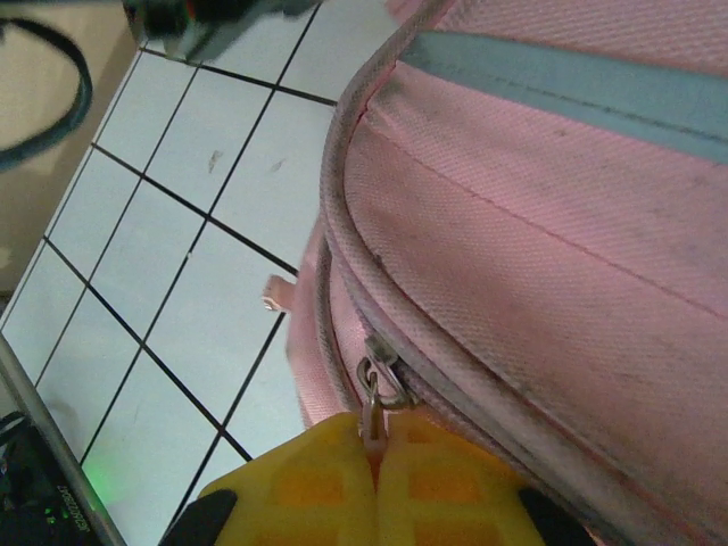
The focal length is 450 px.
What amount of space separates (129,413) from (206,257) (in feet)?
0.387

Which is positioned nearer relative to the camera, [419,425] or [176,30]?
[419,425]

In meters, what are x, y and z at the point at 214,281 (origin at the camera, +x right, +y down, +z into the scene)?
(-0.096, 0.002, 0.289)

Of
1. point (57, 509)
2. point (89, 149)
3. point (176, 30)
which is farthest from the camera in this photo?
point (89, 149)

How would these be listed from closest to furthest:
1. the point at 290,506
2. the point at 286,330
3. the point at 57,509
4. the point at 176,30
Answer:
the point at 290,506
the point at 176,30
the point at 286,330
the point at 57,509

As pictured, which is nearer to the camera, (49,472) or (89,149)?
(49,472)

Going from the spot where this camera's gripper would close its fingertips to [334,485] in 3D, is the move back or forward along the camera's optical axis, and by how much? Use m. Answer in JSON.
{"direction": "back", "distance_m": 0.025}

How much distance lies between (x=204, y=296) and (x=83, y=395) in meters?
0.137

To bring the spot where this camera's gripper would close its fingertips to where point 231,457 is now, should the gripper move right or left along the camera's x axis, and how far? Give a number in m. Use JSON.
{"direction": "left", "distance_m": 0.075}

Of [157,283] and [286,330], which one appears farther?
[157,283]

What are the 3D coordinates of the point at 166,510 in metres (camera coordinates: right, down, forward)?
(-0.117, 0.137, 0.263)

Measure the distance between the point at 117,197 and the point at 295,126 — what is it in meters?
0.187

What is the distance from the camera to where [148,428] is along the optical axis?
0.945 ft

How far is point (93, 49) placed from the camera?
457mm

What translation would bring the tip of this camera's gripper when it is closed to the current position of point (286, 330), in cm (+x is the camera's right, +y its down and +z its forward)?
(-4.5, -0.5, 15.7)

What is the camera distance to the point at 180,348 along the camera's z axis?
0.953 feet

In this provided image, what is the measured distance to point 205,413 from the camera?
0.267 meters

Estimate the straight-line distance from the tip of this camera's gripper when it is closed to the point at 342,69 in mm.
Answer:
245

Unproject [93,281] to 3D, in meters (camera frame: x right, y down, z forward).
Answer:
(-0.220, 0.003, 0.363)

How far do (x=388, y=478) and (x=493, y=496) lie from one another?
0.015 meters

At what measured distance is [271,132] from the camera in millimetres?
296

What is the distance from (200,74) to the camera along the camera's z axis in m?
0.354

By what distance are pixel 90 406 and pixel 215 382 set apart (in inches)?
5.08

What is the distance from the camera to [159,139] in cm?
36.3

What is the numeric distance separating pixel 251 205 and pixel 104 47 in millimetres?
323

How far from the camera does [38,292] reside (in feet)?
1.330

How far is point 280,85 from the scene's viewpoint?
303 mm
